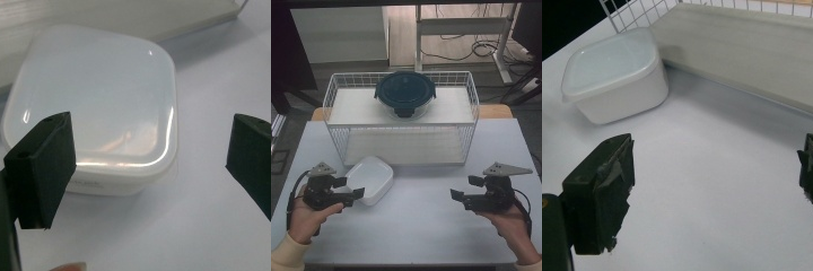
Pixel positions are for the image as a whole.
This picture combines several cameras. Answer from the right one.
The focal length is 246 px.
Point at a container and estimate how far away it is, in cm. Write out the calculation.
Pixel: (615, 76)
Endpoints: (562, 95), (662, 62)
Apparent size = √((662 − 562)² + (95 − 62)²) = 105 px
Actual size ≈ 12.2 cm
Depth = focal length × actual size ÷ apparent size = 246 × 12.2 ÷ 105 = 28.6 cm
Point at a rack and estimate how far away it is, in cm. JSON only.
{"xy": [797, 62], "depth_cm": 28.9}
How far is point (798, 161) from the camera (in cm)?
23.2
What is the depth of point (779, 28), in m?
0.338
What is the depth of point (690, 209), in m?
0.229
